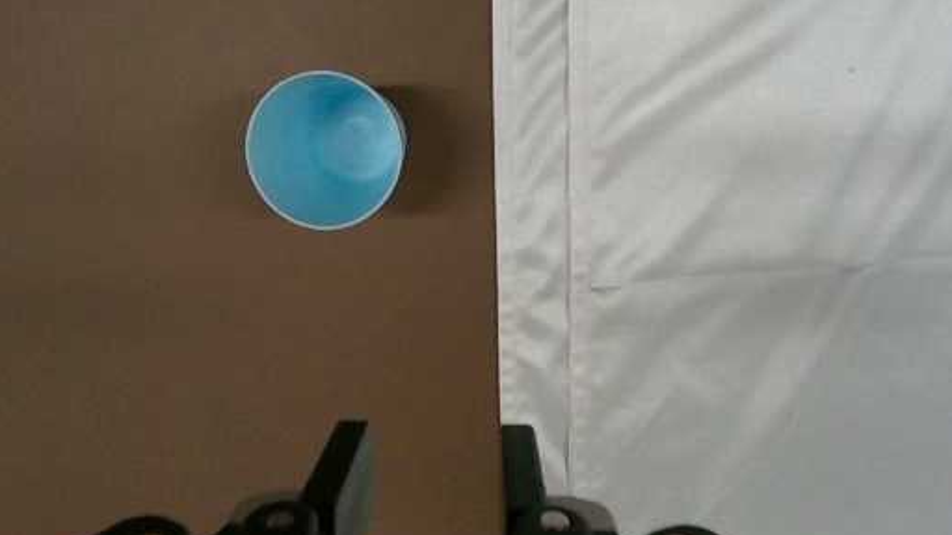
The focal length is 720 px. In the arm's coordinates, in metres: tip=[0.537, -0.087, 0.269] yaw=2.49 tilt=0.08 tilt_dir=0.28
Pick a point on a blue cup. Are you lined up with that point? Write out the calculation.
Blue cup: pixel (326, 140)
Going straight down, the gripper lands at: (483, 245)
Offset right in the image ≈ -0.091 m
Offset up in the image ≈ 0.065 m
Image right, in the arm's axes = (cos(yaw), sin(yaw)) = (cos(2.49), sin(2.49)) = (-0.795, 0.606)
Image up, in the arm's axes = (-sin(yaw), cos(yaw)) = (-0.606, -0.795)
Move = offset right × image right + offset up × image up = -0.091 × (-0.795, 0.606) + 0.065 × (-0.606, -0.795) = (0.033, -0.107) m
New position = tip + move = (0.537, -0.087) + (0.033, -0.107) = (0.570, -0.194) m
Length of the move = √(0.033² + (-0.107)²) = 0.112 m
Lined up (within 0.02 m)? 0.112 ≥ 0.02, so no
